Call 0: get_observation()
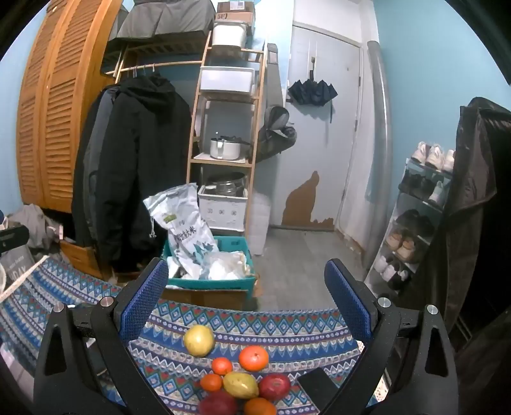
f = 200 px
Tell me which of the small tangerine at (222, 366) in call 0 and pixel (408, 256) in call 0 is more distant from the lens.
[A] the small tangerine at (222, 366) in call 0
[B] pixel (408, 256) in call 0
B
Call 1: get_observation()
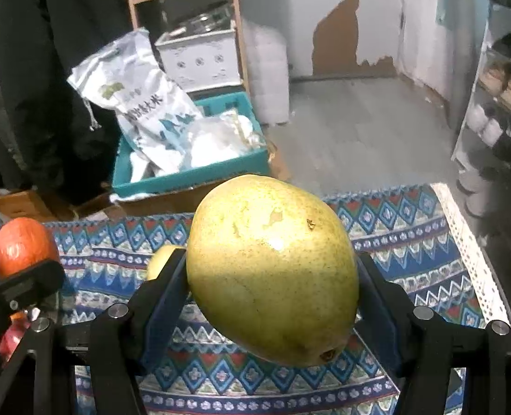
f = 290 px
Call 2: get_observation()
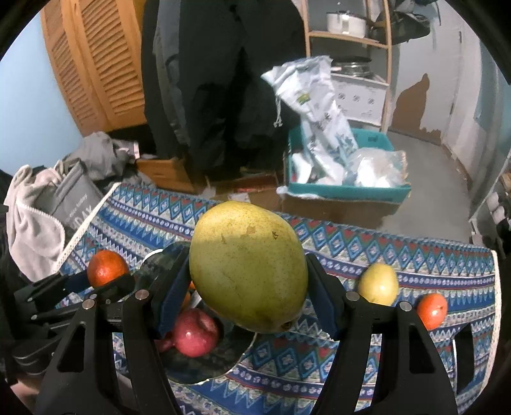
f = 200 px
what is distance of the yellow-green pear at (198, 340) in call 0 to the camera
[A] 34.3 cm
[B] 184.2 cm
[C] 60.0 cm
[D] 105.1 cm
A
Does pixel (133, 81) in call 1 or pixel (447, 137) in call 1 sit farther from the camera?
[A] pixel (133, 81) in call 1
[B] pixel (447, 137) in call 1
B
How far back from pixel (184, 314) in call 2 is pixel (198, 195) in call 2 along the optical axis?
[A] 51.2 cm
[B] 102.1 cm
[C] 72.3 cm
C
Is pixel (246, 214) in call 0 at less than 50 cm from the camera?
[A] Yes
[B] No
B
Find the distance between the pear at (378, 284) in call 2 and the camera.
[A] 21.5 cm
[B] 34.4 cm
A
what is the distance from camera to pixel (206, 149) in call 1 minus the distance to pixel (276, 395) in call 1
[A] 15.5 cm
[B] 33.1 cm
B
